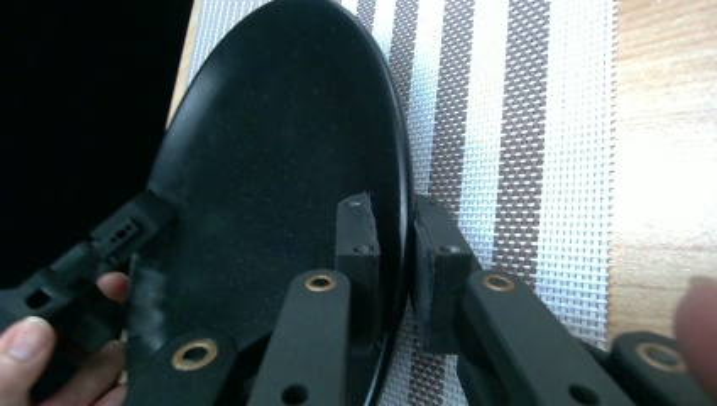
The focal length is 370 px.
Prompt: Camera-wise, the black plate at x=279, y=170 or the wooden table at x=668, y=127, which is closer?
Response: The wooden table sits closer.

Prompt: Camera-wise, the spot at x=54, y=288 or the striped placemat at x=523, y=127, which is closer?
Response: The striped placemat at x=523, y=127 sits closer.

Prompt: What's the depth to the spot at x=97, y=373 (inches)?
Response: It's 8.6 inches away.

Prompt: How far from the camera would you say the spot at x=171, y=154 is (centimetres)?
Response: Somewhere near 22.4 centimetres.

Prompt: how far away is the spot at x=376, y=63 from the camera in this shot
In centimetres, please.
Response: It's 9.3 centimetres away.

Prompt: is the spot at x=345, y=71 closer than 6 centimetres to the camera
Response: Nope

